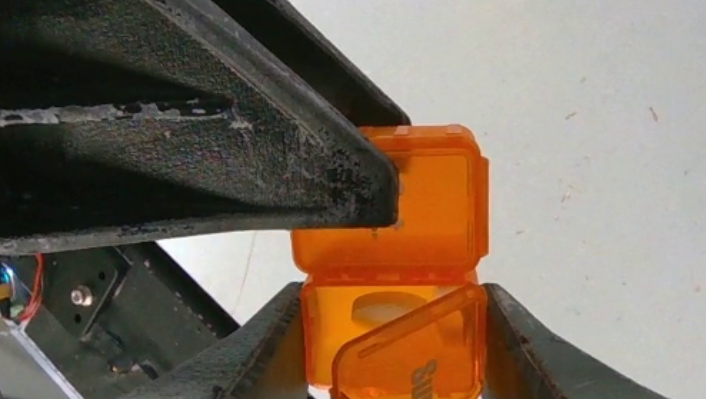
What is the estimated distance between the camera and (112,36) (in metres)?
0.110

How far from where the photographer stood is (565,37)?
0.291 metres

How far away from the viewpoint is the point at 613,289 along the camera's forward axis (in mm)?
291

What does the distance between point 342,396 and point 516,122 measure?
0.740 ft

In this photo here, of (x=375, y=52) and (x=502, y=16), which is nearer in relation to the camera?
(x=502, y=16)

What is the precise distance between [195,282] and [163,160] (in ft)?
0.976

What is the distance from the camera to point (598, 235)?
0.293 meters

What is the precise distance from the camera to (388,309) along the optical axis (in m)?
0.124

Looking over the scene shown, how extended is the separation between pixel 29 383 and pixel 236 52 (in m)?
0.454

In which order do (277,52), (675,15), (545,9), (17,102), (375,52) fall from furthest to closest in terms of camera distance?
1. (375,52)
2. (545,9)
3. (675,15)
4. (277,52)
5. (17,102)

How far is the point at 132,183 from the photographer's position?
0.121 meters

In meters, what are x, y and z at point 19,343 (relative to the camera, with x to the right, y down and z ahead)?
(-0.248, 0.108, 0.470)

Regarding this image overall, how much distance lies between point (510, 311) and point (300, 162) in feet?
0.162

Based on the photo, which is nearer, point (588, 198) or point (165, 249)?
point (588, 198)

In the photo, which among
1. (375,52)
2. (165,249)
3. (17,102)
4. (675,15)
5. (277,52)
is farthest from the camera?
(165,249)

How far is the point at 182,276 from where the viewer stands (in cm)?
40.5

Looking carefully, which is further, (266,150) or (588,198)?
(588,198)

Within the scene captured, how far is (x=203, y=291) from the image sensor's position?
1.311 feet

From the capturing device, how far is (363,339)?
110 millimetres

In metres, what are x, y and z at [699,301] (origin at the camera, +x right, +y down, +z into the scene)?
(0.163, 0.048, 0.275)

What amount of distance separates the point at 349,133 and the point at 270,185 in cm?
1.8

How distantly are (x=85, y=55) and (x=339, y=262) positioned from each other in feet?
0.197

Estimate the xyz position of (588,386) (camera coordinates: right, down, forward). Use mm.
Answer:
(32, 26, 82)
